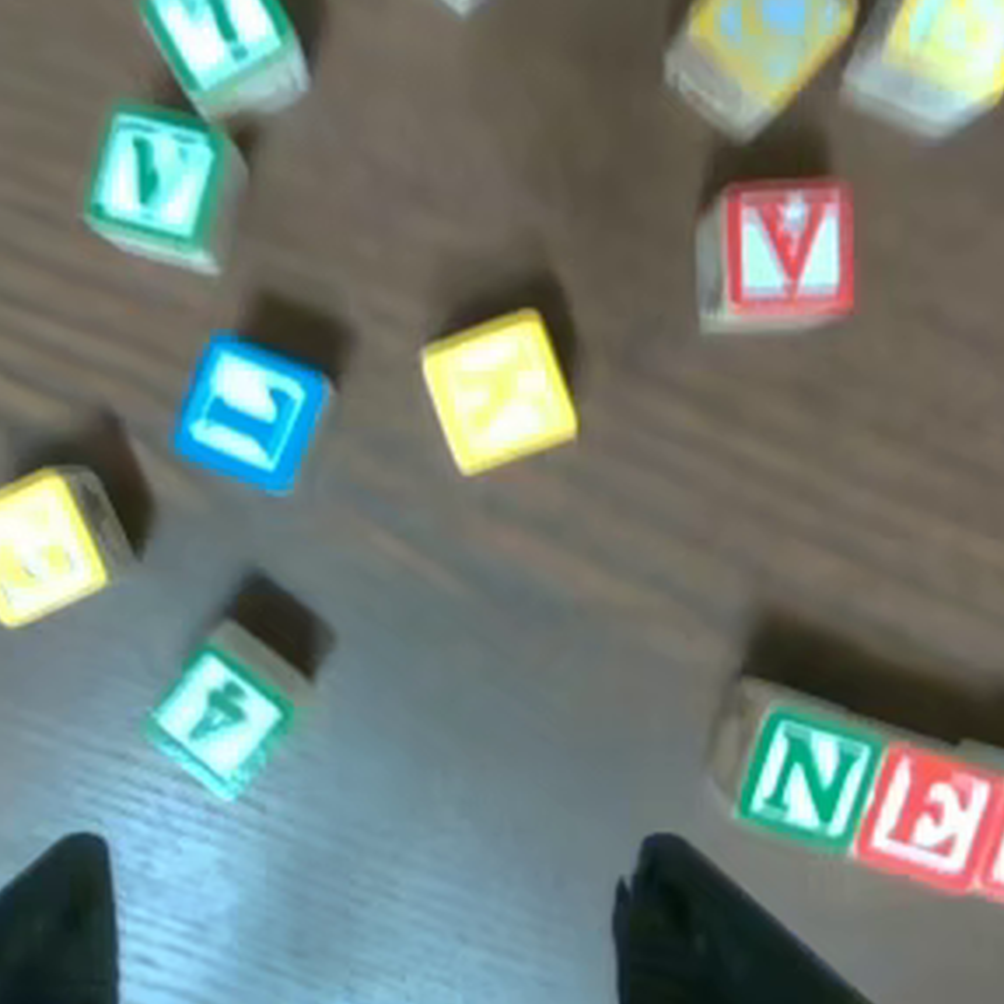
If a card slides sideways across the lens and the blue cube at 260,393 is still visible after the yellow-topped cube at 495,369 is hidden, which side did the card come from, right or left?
Right
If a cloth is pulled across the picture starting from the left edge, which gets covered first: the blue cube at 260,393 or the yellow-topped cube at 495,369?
The blue cube
